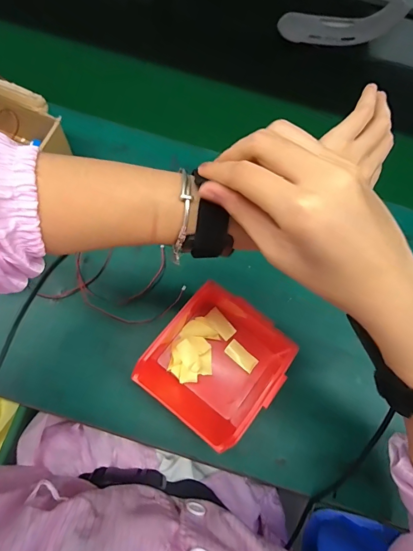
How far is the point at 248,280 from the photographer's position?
452mm

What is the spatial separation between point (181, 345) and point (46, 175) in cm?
24.9

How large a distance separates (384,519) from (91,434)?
35.6cm

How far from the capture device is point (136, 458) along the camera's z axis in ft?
1.426

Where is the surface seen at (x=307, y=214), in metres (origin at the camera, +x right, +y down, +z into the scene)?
(0.048, -0.029, 0.168)

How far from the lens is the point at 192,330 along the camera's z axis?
0.412 meters

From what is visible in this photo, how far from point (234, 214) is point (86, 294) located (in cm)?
27.6

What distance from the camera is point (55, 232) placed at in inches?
8.19

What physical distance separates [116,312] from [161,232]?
0.228 m

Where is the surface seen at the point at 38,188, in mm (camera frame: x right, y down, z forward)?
(-95, -49, 196)

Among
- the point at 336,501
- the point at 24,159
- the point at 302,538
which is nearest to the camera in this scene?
the point at 24,159

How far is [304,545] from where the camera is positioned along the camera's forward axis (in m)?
0.576

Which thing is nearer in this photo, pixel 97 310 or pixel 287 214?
pixel 287 214

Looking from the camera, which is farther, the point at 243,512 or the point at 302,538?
the point at 302,538

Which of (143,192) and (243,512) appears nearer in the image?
(143,192)

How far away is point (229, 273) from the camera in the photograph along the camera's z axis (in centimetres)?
45.1

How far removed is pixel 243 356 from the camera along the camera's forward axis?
40.9 cm

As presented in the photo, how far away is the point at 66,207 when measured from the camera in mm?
205

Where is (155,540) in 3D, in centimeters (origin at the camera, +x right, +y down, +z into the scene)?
(-3.8, 19.6, 25.2)

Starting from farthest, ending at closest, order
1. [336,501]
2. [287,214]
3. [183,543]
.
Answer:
[336,501], [183,543], [287,214]

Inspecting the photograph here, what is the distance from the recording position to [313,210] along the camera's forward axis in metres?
0.168

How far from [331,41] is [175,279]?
489 millimetres
